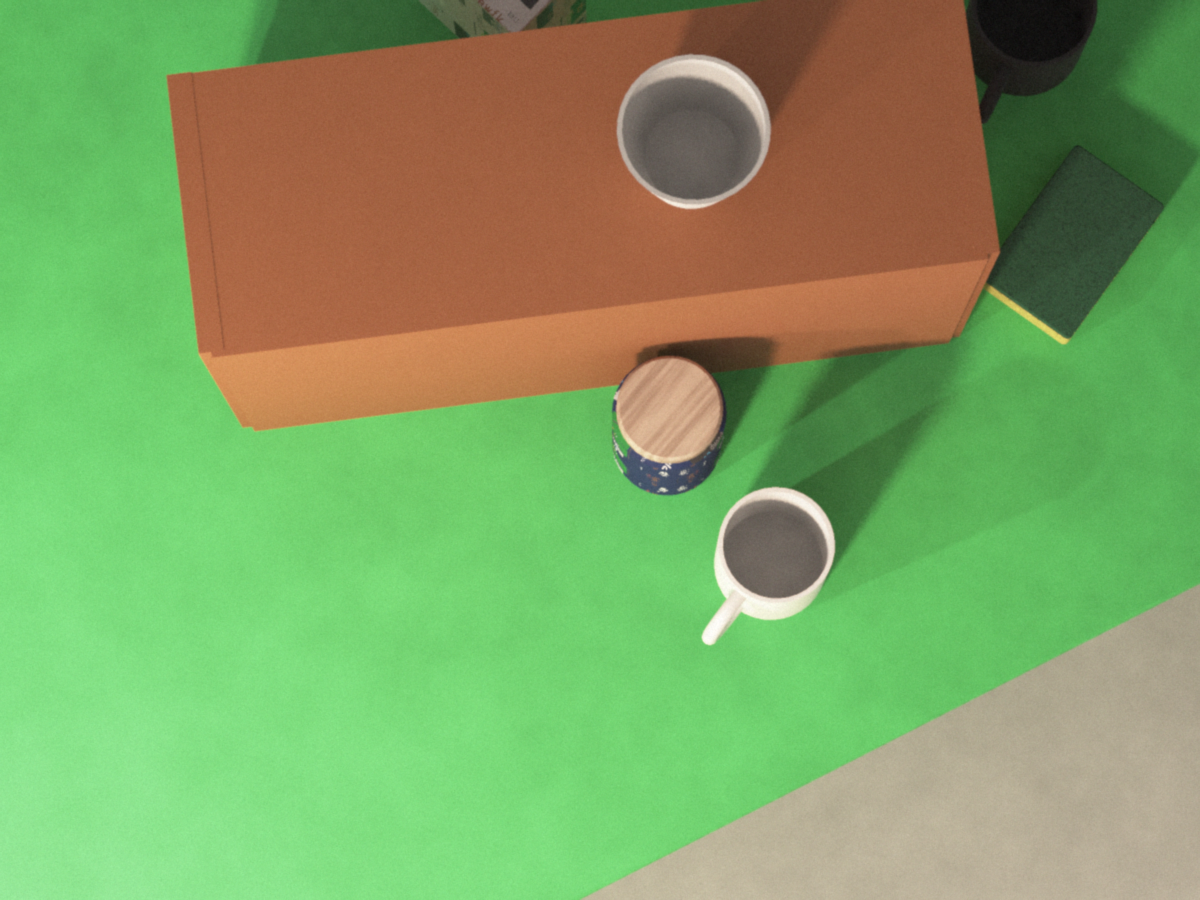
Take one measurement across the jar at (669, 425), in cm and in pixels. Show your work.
Real span ≈ 7.3 cm
Edges: (612, 425), (725, 425)
Span in pixels = 725 - 612 = 113 px
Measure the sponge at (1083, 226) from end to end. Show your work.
Real span ≈ 11.8 cm
Edges: (1020, 314), (1120, 175)
Span in pixels = sqrt((1120 - 1020)^2 + (314 - 175)^2) = 171 px
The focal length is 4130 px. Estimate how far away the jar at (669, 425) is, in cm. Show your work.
Distance from the camera = focal length * real span / span in pixels = 4130 * 7.3 / 113 = 266.8 cm
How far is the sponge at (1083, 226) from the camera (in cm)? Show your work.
Distance from the camera = focal length * real span / span in pixels = 4130 * 11.8 / 171 = 285.0 cm
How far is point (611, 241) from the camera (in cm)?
251.7
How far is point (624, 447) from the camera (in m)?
2.67
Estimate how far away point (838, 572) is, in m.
2.79
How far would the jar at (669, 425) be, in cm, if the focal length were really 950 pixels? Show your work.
Distance from the camera = focal length * real span / span in pixels = 950 * 7.3 / 113 = 61.4 cm
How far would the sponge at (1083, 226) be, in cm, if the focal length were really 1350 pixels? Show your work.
Distance from the camera = focal length * real span / span in pixels = 1350 * 11.8 / 171 = 93.2 cm
